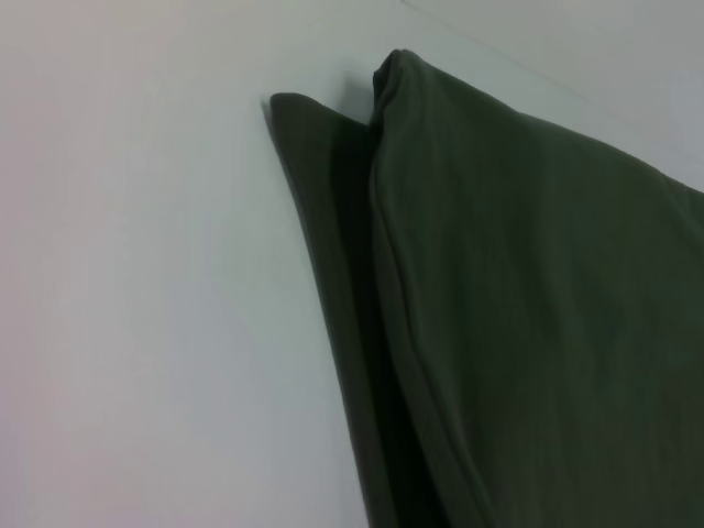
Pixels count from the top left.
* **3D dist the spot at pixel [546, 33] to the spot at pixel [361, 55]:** 20.9 cm
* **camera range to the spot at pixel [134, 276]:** 19.2 cm
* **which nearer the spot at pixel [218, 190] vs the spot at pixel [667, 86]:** the spot at pixel [218, 190]
